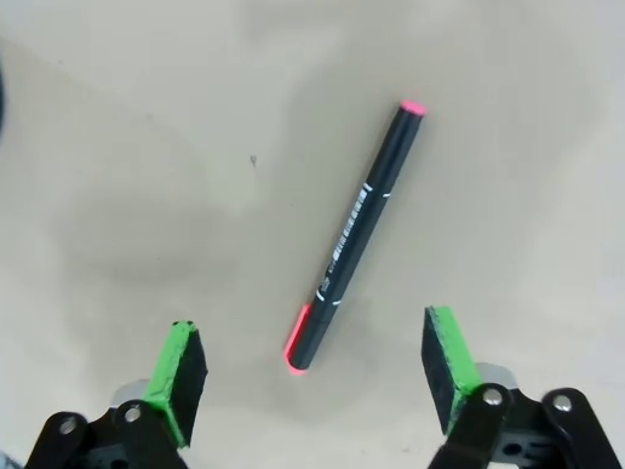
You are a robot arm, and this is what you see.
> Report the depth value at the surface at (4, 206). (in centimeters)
Maybe 17.7cm.
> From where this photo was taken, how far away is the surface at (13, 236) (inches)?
It's about 7.3in away.
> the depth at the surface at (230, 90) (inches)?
It's 5.9in away.
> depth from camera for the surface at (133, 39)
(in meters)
About 0.141m from the camera.
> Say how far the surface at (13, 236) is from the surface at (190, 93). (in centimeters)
12.3cm or so.
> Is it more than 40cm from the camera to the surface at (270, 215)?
Nope.
